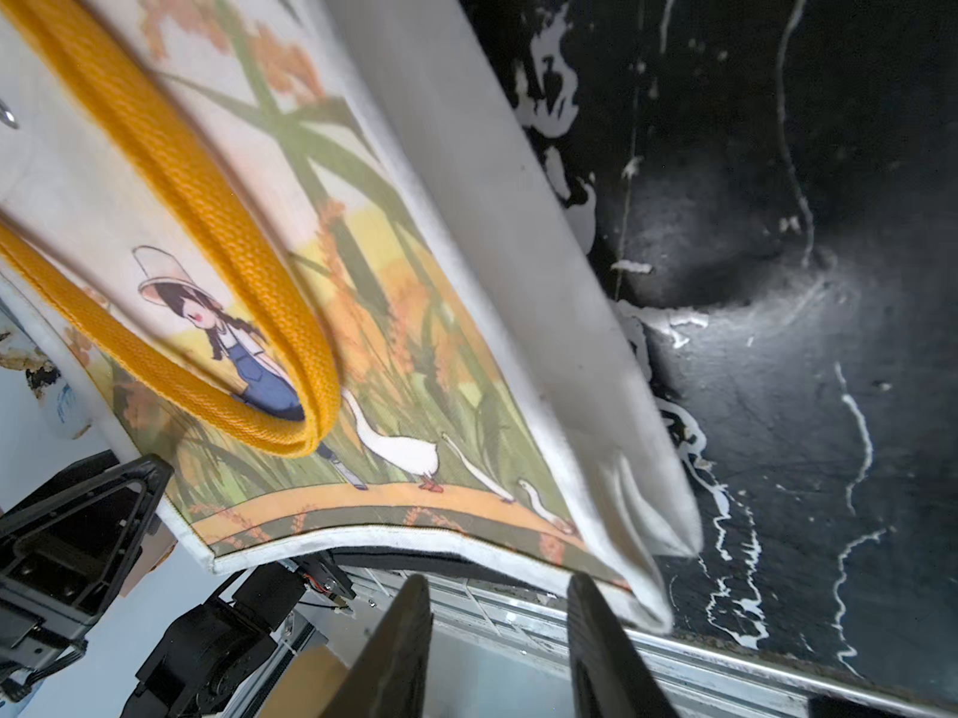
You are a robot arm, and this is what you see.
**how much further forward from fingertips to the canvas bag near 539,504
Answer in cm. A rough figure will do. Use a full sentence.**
Measured along the approach axis, the fingertips are short of the canvas bag near 539,504 by 4 centimetres.

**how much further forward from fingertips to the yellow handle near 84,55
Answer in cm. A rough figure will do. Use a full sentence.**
Measured along the approach axis, the fingertips are short of the yellow handle near 84,55 by 4 centimetres.

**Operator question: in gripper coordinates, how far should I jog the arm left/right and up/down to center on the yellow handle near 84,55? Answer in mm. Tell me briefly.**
Shift 92 millimetres to the left and 105 millimetres up.

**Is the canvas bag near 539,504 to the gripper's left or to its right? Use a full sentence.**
From the hand's current position, the canvas bag near 539,504 is to the right.

